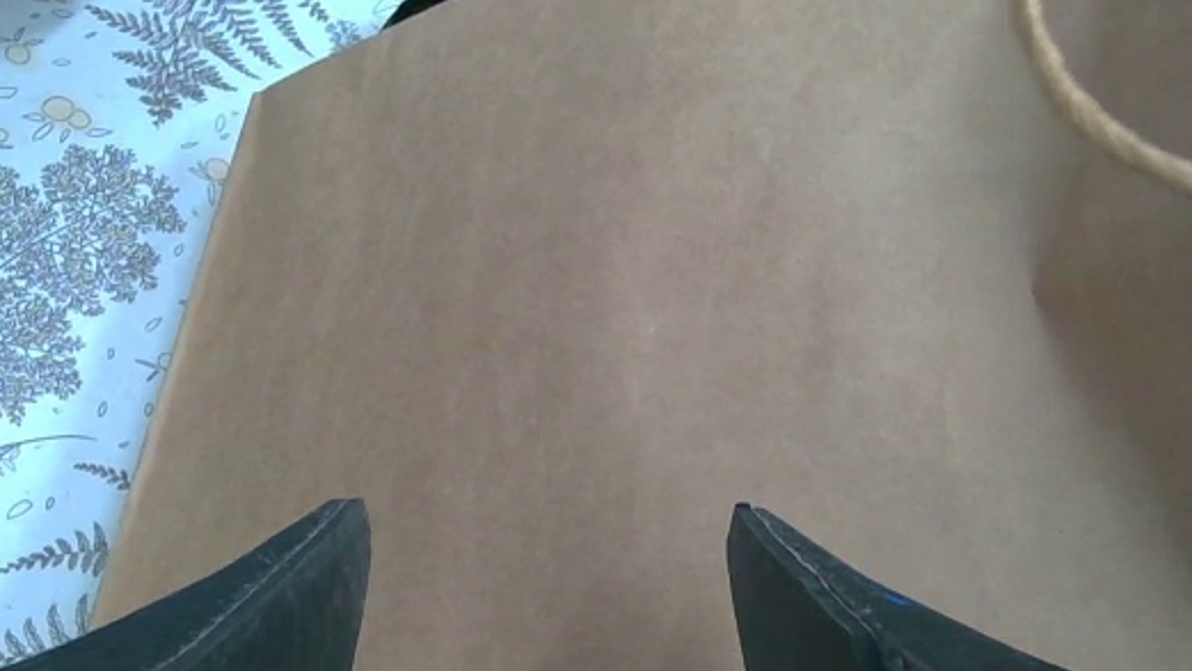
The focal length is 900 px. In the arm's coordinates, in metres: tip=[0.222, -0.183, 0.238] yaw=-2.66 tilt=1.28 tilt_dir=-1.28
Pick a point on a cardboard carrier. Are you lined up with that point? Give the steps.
Cardboard carrier: at (744, 202)
Going straight down, the gripper lands at: (222, 640)
Offset right in the picture ~ 0.046 m
Offset up in the picture ~ 0.075 m
Picture right, in the arm's axes = (cos(yaw), sin(yaw)) = (cos(-2.66), sin(-2.66)) = (-0.886, -0.463)
Picture up, in the arm's axes = (-sin(yaw), cos(yaw)) = (0.463, -0.886)
Move = offset right * picture right + offset up * picture up = 0.046 * (-0.886, -0.463) + 0.075 * (0.463, -0.886) = (-0.006, -0.088) m
New position = tip + move = (0.222, -0.183) + (-0.006, -0.088) = (0.216, -0.271) m
Length of the move = sqrt((-0.006)**2 + (-0.088)**2) = 0.088 m
Lined up (within 0.02 m)? 0.088 >= 0.02, so no
